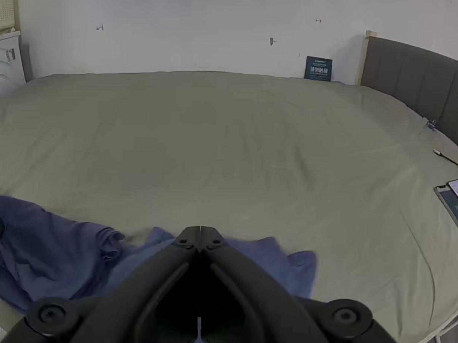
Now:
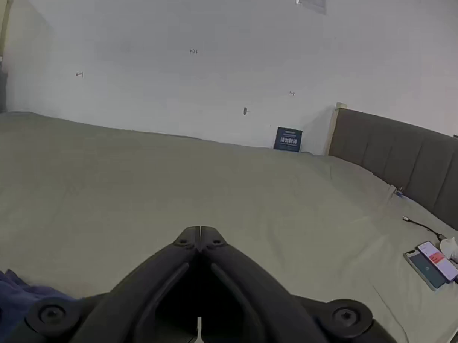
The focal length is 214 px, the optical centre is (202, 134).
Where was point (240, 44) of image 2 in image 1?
out of view
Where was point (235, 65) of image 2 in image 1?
out of view
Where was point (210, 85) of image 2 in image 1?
[232, 18]
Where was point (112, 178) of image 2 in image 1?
[141, 114]
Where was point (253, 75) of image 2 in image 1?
[276, 4]
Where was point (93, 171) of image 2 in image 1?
[123, 110]
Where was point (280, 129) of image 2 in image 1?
[309, 59]
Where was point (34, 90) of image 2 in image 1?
[58, 52]
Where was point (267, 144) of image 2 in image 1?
[297, 74]
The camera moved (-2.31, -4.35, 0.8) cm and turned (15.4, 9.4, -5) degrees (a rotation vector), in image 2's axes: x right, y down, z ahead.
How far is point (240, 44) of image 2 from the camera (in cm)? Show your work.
Same point in image 1: out of view, so can't triangulate
Depth by eye ≈ 110.5 cm
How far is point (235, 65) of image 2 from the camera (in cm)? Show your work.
Same point in image 1: out of view, so can't triangulate
Depth by eye ≈ 113.0 cm
